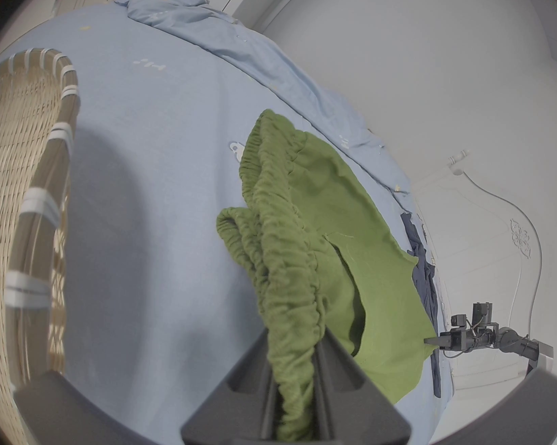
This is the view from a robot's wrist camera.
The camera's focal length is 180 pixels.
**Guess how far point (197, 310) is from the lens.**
10.8 cm

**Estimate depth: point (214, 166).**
17.2 cm

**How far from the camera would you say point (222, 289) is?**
12.5 cm

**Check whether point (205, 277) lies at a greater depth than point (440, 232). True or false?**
false

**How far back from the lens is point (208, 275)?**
12.4 cm

